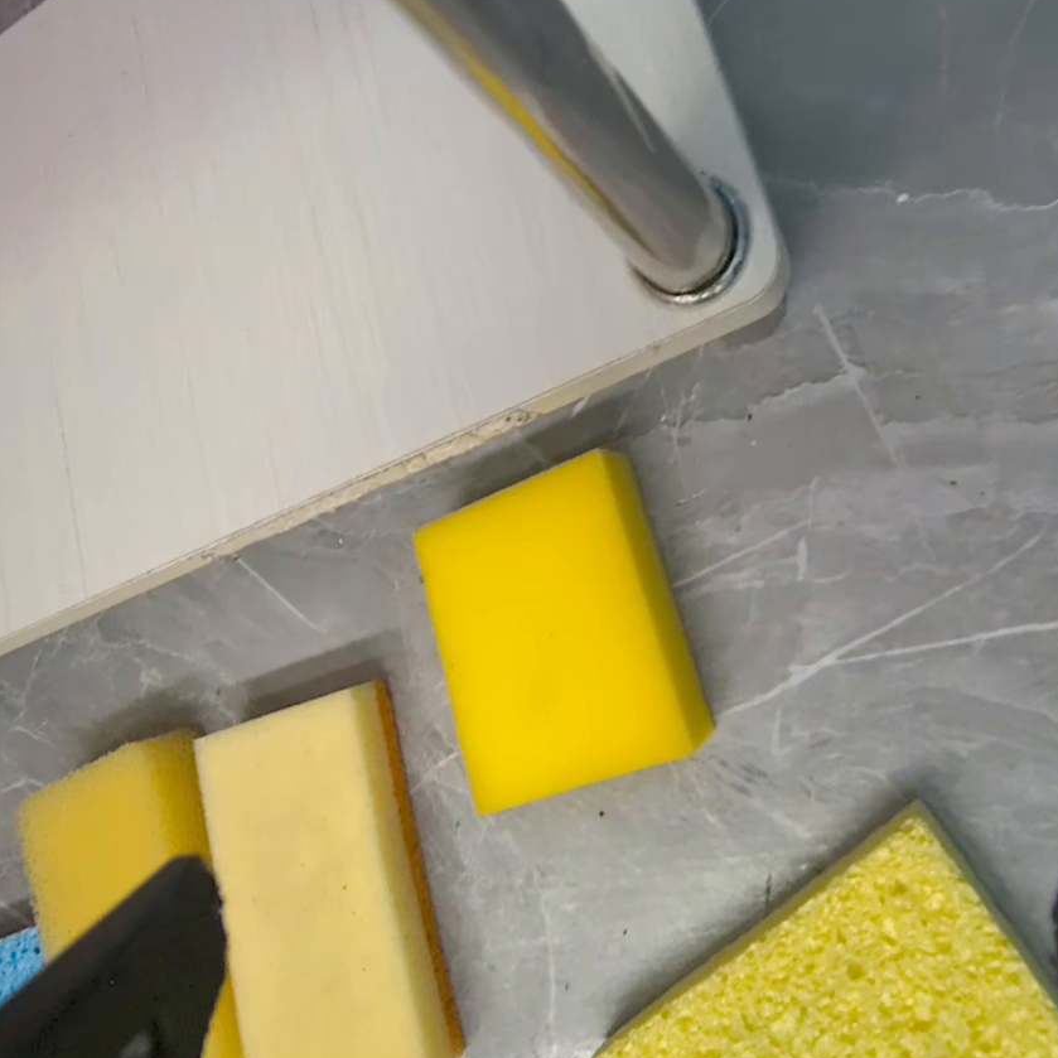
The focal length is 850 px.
To get the yellow sponge @ (550, 592) over to the pale sponge @ (323, 882), would it have to go right or left in the image? -> left
Is the yellow sponge @ (550, 592) narrower than a width of 18 cm? -> yes
Picture-wise, is the pale sponge @ (323, 882) up or down from the yellow sponge @ (550, 592)? -> down
